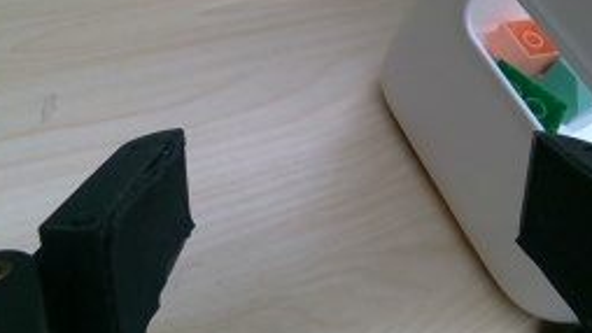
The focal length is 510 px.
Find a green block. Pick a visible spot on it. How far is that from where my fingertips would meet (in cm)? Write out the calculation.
Where the fingertips would meet: at (357, 173), depth ≈ 11.4 cm
Green block: at (560, 80), depth ≈ 29.9 cm
Ahead = object depth - fingertip depth = 29.9 - 11.4 = 18.5 cm
Right of the fingertips ≈ 13.6 cm
Down from the fingertips ≈ -4.3 cm
Total distance = √(ahead² + right² + down²) = √(18.5² + 13.6² + (-4.3)²) = 23.4 cm
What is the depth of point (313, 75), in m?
0.287
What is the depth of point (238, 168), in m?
0.244
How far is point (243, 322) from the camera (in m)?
0.207
